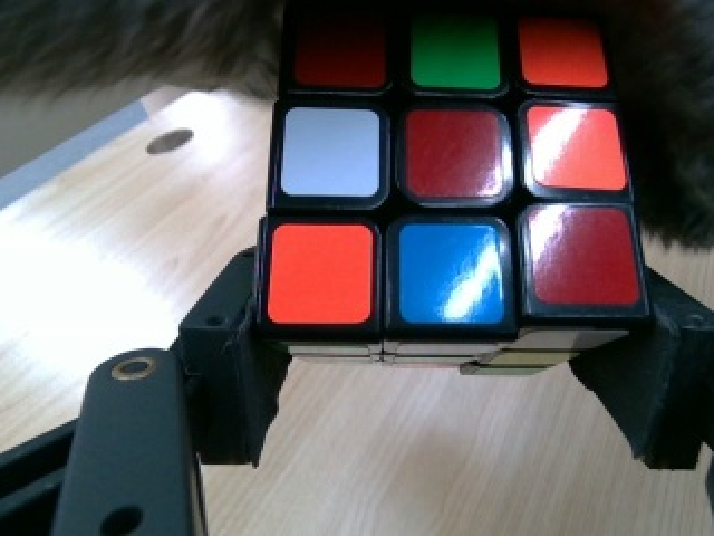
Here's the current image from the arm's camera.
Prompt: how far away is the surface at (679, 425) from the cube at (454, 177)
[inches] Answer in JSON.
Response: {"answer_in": 2}

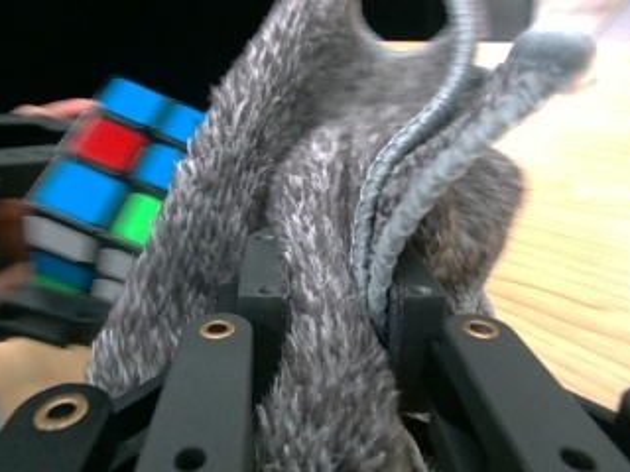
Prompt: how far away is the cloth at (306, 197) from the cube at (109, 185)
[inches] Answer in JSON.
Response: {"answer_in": 4}

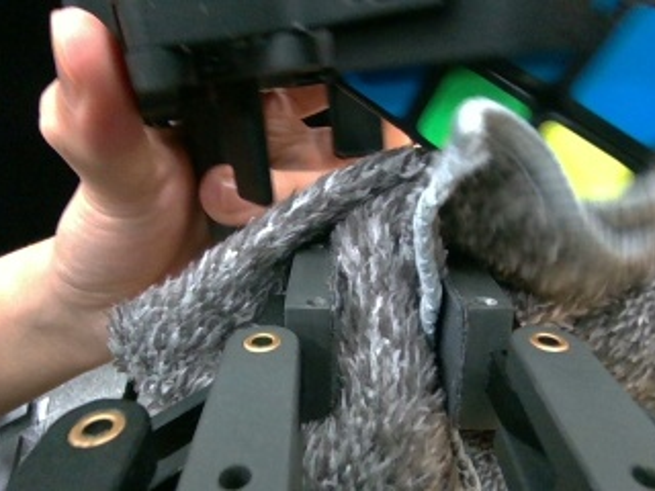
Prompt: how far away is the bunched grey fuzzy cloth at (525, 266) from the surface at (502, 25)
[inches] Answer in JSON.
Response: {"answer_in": 2}

